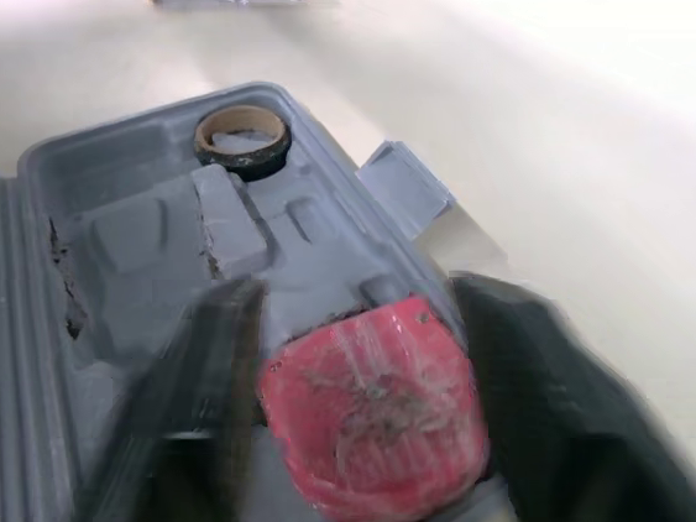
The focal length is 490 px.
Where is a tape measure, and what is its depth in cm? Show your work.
Position in the image: (367, 416)
Edges: (337, 320), (423, 518)
Size in pixels = sqrt((423 - 337)^2 + (518 - 320)^2) = 216 px
Real size ≈ 5.5 cm
Distance from the camera = focal length * real size / size in pixels = 490 * 5.5 / 216 = 12.5 cm
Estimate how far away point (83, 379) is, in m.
0.145
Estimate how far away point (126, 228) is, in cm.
18.9
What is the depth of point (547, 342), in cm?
7.1
